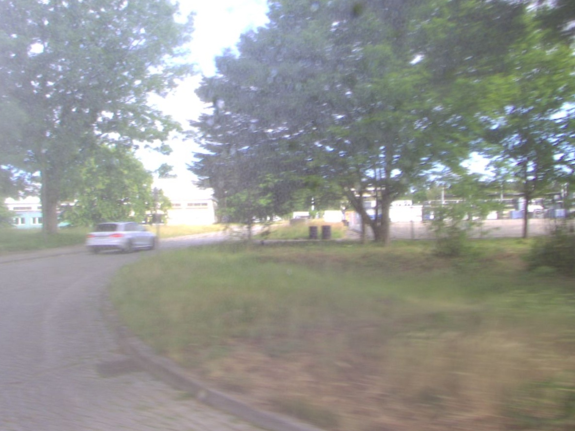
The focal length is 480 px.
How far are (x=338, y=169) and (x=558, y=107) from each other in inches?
368

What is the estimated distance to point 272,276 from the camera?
10.2 m

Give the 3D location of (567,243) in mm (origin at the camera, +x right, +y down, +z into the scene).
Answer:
(5331, 519, 9319)

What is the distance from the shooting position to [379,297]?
759 centimetres

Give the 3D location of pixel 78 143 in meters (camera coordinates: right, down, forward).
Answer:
(-11.96, -3.95, 27.03)

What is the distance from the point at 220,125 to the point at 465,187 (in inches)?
396

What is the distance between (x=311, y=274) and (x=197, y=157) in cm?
1246

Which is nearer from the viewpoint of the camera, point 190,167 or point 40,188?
point 190,167

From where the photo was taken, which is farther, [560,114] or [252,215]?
[560,114]

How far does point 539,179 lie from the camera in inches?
831

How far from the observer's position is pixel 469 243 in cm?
1334

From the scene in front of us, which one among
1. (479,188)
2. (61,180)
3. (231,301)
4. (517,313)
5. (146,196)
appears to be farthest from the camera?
(146,196)

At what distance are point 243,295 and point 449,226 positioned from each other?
8.26m

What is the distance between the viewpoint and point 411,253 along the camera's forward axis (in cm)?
1571

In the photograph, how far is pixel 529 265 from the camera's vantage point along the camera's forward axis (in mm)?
11283

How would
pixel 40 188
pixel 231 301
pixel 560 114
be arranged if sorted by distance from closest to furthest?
pixel 231 301
pixel 560 114
pixel 40 188

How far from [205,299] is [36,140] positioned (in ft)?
75.9

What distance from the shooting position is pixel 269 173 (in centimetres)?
1697

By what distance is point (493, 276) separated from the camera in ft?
30.3

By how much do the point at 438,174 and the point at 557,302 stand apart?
537 inches

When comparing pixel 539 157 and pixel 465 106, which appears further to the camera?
pixel 539 157

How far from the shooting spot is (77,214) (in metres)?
53.3

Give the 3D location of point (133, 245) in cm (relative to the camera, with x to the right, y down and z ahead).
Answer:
(-715, 136, 2184)
